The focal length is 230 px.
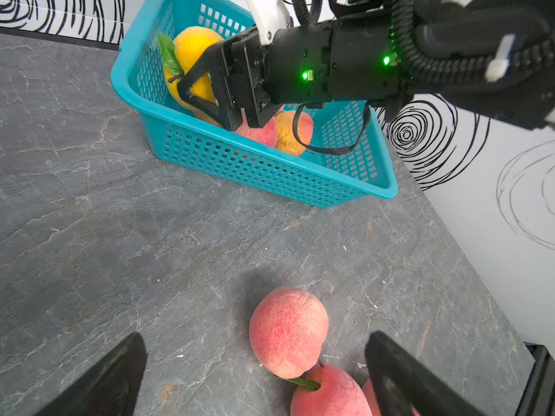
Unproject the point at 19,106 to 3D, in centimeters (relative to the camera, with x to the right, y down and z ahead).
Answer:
(-29.3, -10.8, 23.6)

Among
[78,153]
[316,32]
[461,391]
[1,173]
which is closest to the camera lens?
[316,32]

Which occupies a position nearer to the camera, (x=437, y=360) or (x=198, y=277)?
(x=198, y=277)

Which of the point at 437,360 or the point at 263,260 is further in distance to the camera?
the point at 437,360

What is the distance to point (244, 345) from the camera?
0.248 meters

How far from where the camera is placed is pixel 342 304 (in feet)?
1.106

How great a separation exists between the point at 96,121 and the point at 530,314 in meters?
0.868

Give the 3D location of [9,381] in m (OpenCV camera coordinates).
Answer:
(-0.201, 0.122, 0.153)

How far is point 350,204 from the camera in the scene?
450mm

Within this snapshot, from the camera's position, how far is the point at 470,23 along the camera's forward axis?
0.130m

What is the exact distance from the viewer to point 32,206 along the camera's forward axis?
0.204 metres

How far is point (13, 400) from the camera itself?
150mm

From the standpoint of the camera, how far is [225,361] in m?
0.232

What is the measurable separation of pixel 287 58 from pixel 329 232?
0.260 metres

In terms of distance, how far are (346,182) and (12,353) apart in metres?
0.340

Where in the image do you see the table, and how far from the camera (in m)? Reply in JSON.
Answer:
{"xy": [68, 215], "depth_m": 0.216}

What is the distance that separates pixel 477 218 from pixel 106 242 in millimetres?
730

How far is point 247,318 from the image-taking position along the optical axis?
26.2 centimetres
